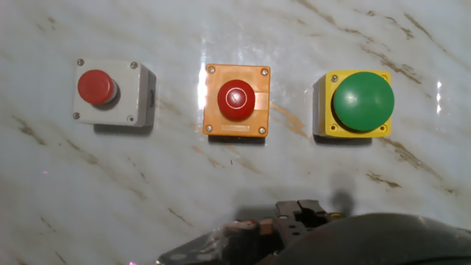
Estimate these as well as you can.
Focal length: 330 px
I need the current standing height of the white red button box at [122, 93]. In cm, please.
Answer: ~9.6 centimetres
